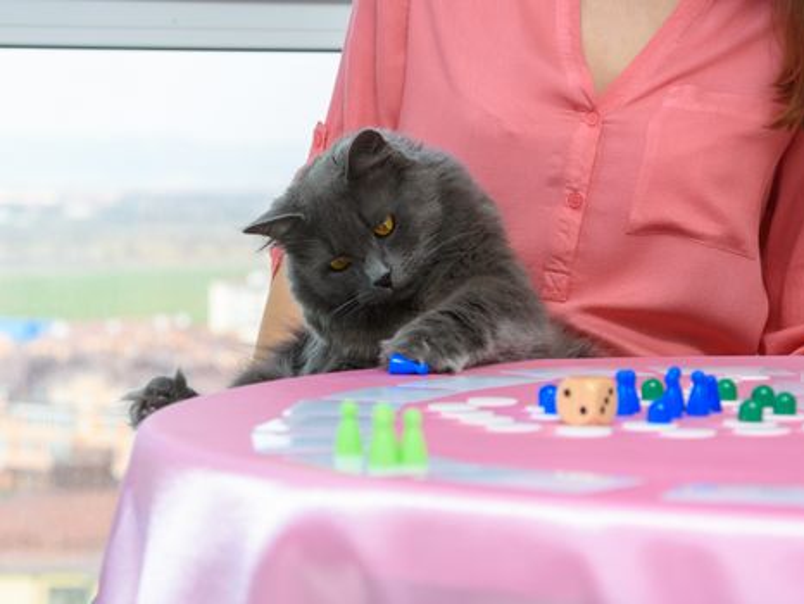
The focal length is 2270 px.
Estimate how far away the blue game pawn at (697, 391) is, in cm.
124.9
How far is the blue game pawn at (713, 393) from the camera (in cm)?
125.8
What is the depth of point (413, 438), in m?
1.12
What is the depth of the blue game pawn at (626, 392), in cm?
124.8
